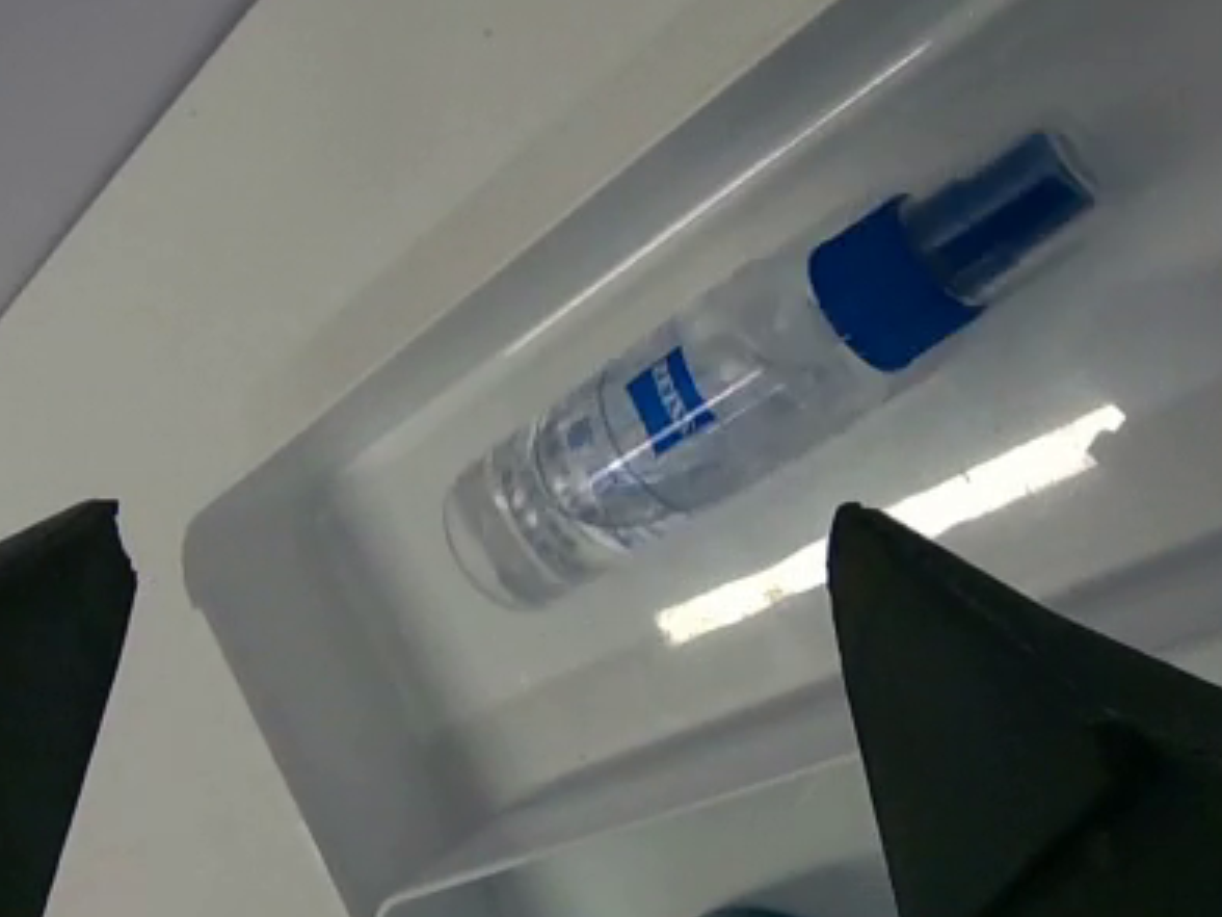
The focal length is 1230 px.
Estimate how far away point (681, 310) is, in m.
0.226
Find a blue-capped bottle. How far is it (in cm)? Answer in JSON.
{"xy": [659, 416], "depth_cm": 21.3}
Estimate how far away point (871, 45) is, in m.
0.194
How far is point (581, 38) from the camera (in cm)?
23.4
